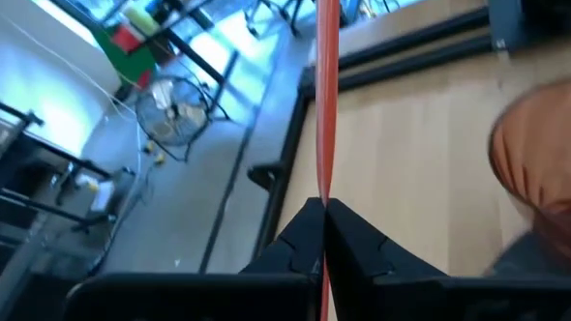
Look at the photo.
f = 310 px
distance the spot at pixel (173, 19) and the spot at pixel (128, 200)
[1] 1.83 meters
[2] 4.12 meters
[3] 2.75 meters

1

Give the 3D distance separating the spot at pixel (235, 104) and the spot at pixel (172, 61).
[1] 1.40 meters
[2] 2.45 meters

1

What is the Euclidean distance between the spot at pixel (374, 217) and the spot at pixel (114, 131)?
[1] 4.81 meters
[2] 13.69 meters
[3] 8.12 meters

1

So is the spot at pixel (173, 19) further from the camera than 1 meter, would you say?
[1] Yes
[2] No

1

Farther one, the spot at pixel (374, 217) or the spot at pixel (235, 104)?
[1] the spot at pixel (235, 104)
[2] the spot at pixel (374, 217)

1

Give me the depth of the spot at pixel (114, 131).
[1] 4.47 meters
[2] 2.20 meters

1

Need the farther of the spot at pixel (172, 61) and the spot at pixel (128, 200) from the camera.
[1] the spot at pixel (128, 200)
[2] the spot at pixel (172, 61)

2

Tell me how far into the scene the spot at pixel (122, 157) sits, measured from the camera.
[1] 2.23 meters
[2] 0.79 meters
[3] 1.33 meters
[4] 3.76 meters

4

